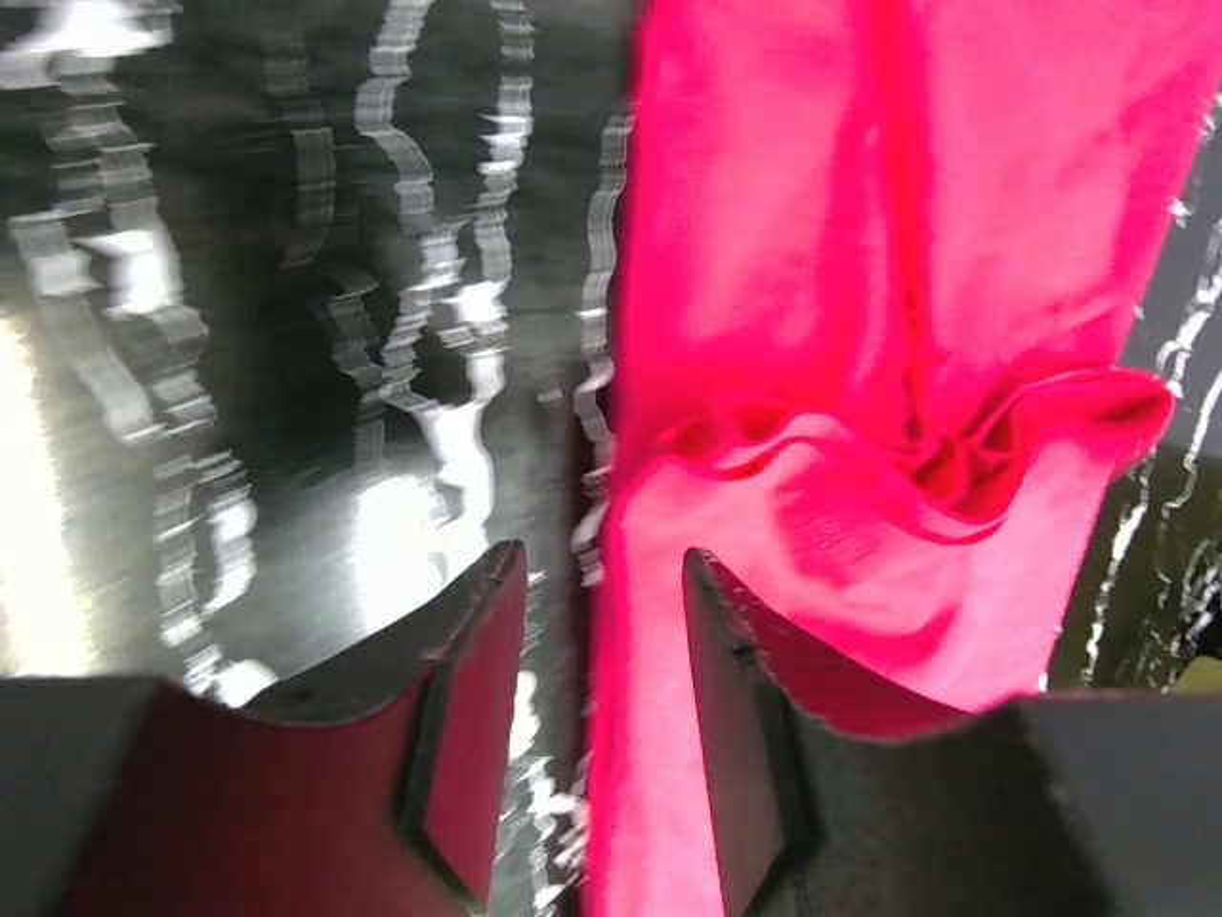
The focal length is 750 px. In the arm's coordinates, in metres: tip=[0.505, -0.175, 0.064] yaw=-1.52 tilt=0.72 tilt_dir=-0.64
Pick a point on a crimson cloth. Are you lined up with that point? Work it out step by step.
Crimson cloth: at (902, 205)
Going straight down, the gripper lands at: (516, 487)
Gap right in the image: about 0.109 m
Gap up in the image: about 0.069 m
Image right, in the arm's axes = (cos(yaw), sin(yaw)) = (cos(-1.52), sin(-1.52)) = (0.051, -0.999)
Image up, in the arm's axes = (-sin(yaw), cos(yaw)) = (0.999, 0.051)
Move = gap right * image right + gap up * image up = 0.109 * (0.051, -0.999) + 0.069 * (0.999, 0.051) = (0.074, -0.105) m
New position = tip + move = (0.505, -0.175) + (0.074, -0.105) = (0.579, -0.280) m
Distance to move = sqrt(0.074^2 + (-0.105)^2) = 0.128 m
Lined up (within 0.02 m)? 0.128 >= 0.02, so no
